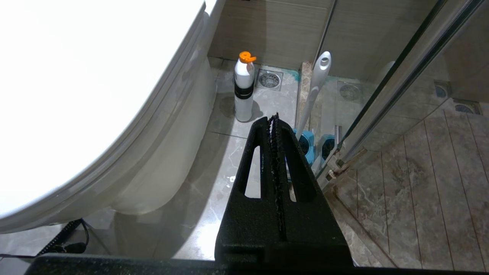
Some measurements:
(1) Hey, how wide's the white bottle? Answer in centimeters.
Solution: 5.8 centimeters
